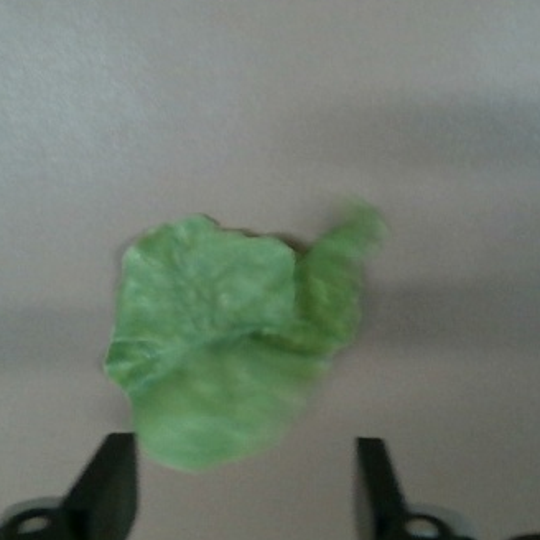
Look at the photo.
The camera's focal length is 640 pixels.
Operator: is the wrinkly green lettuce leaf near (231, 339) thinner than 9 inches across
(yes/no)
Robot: yes
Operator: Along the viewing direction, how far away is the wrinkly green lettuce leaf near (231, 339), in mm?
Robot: 300 millimeters
